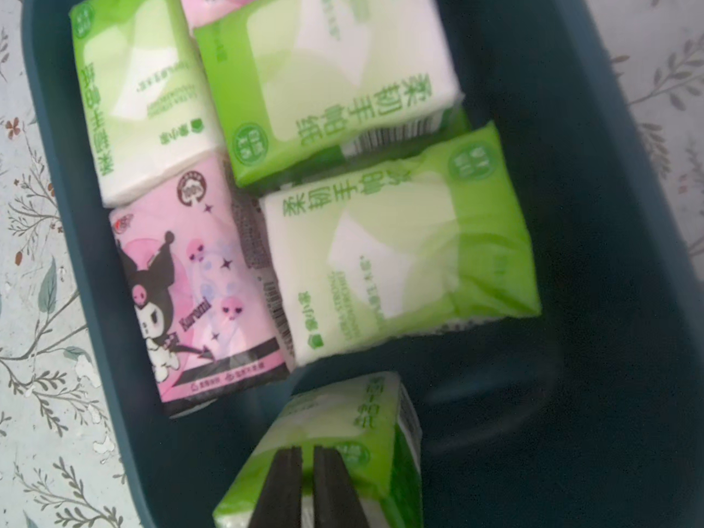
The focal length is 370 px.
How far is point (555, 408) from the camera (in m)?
0.14
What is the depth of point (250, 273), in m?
0.12
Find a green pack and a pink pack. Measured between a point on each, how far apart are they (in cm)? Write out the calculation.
Green pack: at (403, 249), depth ≈ 9.9 cm
Pink pack: at (188, 233), depth ≈ 11.8 cm
Gap across the image ≈ 6.4 cm
Depth gap = 11.8 − 9.9 = 1.9 cm
Total distance = √(gap across the image² + depth gap²) = √(6.4² + 1.9²) = 6.7 cm
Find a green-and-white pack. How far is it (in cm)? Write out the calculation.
Position in the image: (330, 71)
Opposite edges: (216, 103), (441, 24)
Apparent size = √((441 − 216)² + (103 − 24)²) = 238 px
Physical size ≈ 7.0 cm
Distance from the camera = focal length × physical size / apparent size = 370 × 7.0 / 238 = 10.9 cm
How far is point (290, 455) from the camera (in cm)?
8.2
